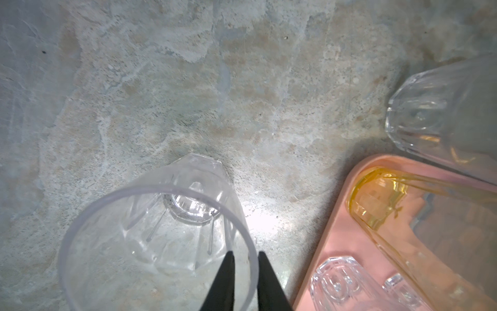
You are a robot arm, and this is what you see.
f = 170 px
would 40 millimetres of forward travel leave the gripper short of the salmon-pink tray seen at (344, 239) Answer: yes
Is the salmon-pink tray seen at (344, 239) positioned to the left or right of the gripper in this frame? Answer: right
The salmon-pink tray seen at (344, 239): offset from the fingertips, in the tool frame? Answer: right 108 millimetres; down 71 millimetres; forward 70 millimetres
